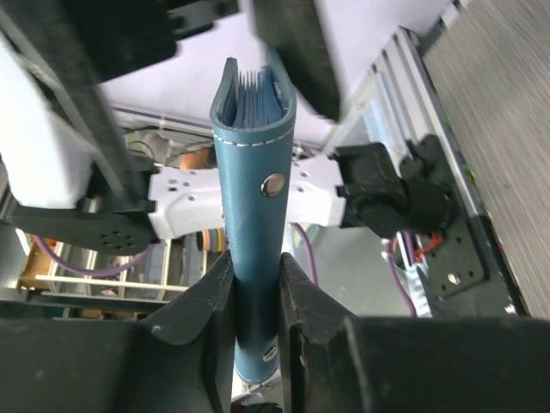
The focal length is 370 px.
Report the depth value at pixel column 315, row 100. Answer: 12.3 cm
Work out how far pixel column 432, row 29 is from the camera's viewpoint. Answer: 54.5 cm
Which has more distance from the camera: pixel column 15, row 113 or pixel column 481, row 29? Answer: Pixel column 481, row 29
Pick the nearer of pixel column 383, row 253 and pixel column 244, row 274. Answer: Pixel column 244, row 274
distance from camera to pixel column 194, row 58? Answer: 60.8 cm
